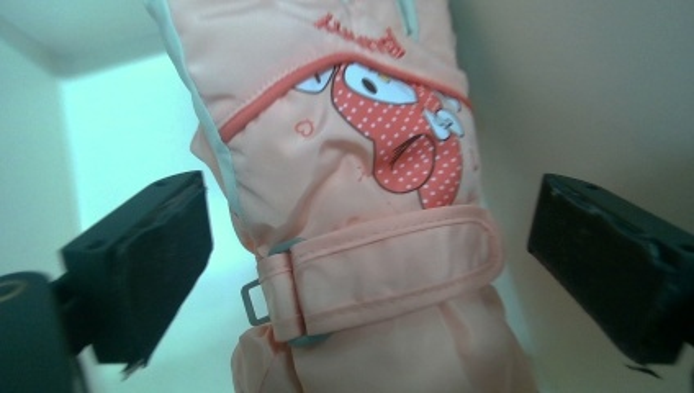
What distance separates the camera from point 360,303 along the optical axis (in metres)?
0.079

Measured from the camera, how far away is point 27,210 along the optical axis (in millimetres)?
171

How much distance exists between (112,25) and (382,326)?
8.27 inches

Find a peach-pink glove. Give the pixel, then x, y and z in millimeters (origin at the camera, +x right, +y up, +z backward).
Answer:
(360,154), at (4, 11, -97)

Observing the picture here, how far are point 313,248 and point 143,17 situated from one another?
18.2 cm

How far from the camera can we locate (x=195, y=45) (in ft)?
0.278

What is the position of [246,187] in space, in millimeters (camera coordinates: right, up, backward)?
(-26, 2, -91)

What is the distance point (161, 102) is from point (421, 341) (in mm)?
182

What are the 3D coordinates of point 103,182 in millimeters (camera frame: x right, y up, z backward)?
(-127, 7, -184)

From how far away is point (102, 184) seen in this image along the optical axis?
184 mm

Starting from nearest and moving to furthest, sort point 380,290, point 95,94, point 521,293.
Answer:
point 380,290
point 521,293
point 95,94

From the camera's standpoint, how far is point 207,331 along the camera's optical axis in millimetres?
170

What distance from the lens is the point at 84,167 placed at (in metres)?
0.186

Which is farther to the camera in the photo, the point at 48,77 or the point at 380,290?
the point at 48,77

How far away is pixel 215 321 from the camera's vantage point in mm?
171

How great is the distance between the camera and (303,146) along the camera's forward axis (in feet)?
0.304

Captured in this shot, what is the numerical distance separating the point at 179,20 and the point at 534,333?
0.192m

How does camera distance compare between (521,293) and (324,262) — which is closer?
(324,262)
